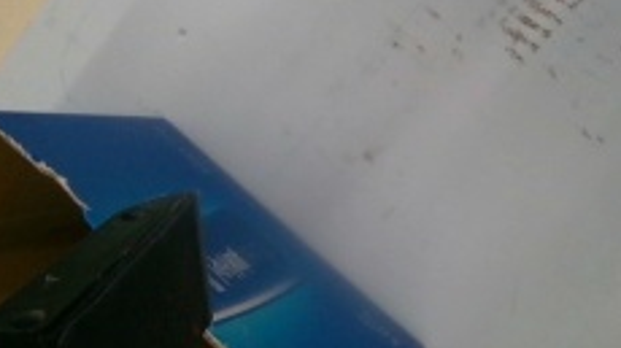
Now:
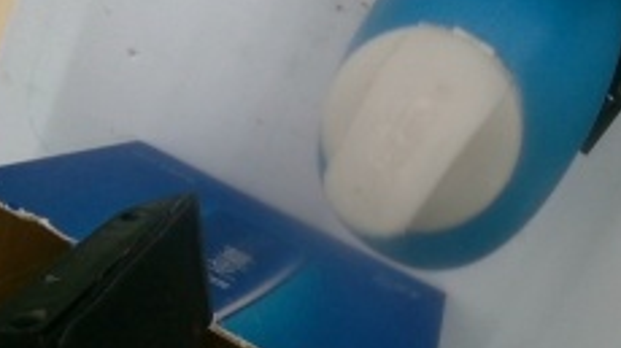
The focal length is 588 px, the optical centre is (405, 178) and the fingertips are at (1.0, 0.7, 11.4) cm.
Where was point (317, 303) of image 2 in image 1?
[303, 328]
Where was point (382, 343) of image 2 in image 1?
out of view
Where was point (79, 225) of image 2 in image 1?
[94, 191]
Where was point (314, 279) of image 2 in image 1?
[304, 302]
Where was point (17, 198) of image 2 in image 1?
[39, 149]
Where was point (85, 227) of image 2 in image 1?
[98, 198]
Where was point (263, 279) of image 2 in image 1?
[257, 290]
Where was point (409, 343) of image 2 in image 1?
out of view
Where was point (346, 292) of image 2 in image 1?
[332, 324]
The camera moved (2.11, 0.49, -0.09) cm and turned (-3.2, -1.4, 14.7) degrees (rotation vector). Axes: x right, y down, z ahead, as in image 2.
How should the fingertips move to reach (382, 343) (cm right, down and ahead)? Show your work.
Match in image 1: out of view, so can't triangulate
Estimated depth ~ 30.9 cm
Right of the camera = (x - centre x) * depth / focal length = (382 - 405) * 30.9 / 588 = -1.2 cm
Down from the camera = (y - centre y) * depth / focal length = (343 - 178) * 30.9 / 588 = 8.7 cm
Offset = (right, down, depth) - fingertips = (-1.2, 8.7, 30.9) - (1.0, 0.7, 11.4) = (-2.2, 8.0, 19.5) cm
If I closed now, would that point be between the fingertips? no
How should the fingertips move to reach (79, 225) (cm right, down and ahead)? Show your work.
Match in image 1: (94, 191)
Lens distortion: small
Corrected for the turn = (94, 191) rotated by (3.2, 1.4, -14.7) degrees = (122, 234)
Parallax in x = 122 - 79 = 43 px
Pixels from centre = 122 - 405 = -283 px
Depth = (focal length * move right - pixels from centre * move ahead) / parallax = (588 * 2.11 - (-283) * (-0.09)) / 43 = (1240.68 - 25.47) / 43 = 1215.21 / 43 = 28.3 cm
Right of the camera = (x - centre x) * depth / focal length = (79 - 405) * 28.3 / 588 = -15.7 cm
Down from the camera = (y - centre y) * depth / focal length = (225 - 178) * 28.3 / 588 = 2.3 cm
Offset = (right, down, depth) - fingertips = (-15.7, 2.3, 28.3) - (1.0, 0.7, 11.4) = (-16.7, 1.6, 16.9) cm
If I closed now, would that point be between the fingertips? no
